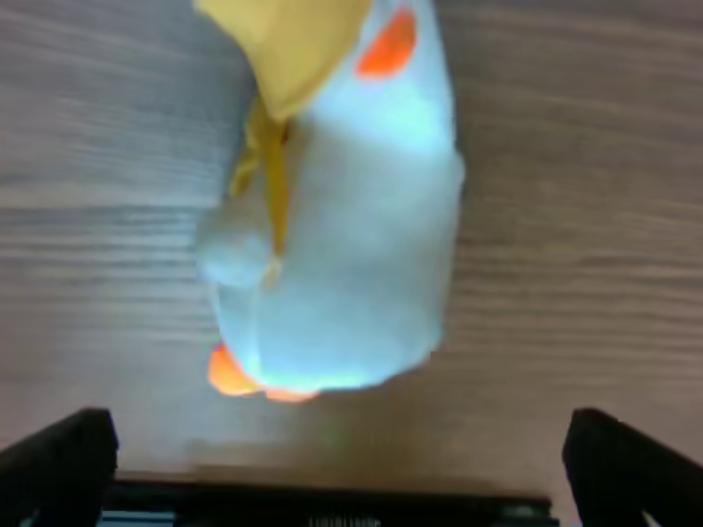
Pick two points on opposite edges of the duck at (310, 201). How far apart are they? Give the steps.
Physical span ≈ 6.7 cm
Edges: (223, 201), (459, 201)
Span in pixels = 459 − 223 = 236 px
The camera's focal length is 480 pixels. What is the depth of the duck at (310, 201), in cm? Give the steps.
Depth = focal length × physical span / span in pixels = 480 × 6.7 / 236 = 13.6 cm
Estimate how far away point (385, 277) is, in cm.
13.4
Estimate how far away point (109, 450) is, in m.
0.096
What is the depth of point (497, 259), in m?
0.198
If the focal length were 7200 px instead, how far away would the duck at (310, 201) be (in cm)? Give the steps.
Depth = focal length × physical span / span in pixels = 7200 × 6.7 / 236 = 204.4 cm
